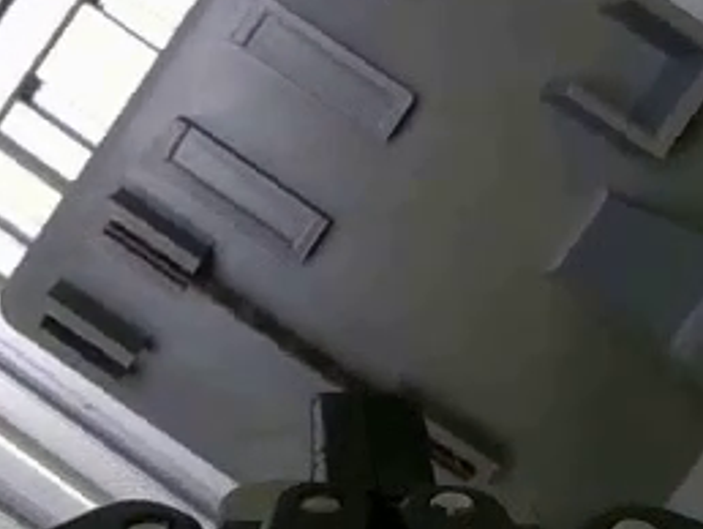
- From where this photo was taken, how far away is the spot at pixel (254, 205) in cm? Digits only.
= 34
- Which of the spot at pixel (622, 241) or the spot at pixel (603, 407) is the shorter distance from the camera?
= spot at pixel (622, 241)
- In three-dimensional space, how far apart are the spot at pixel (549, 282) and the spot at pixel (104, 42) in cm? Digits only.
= 16
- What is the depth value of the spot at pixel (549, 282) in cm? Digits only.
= 35
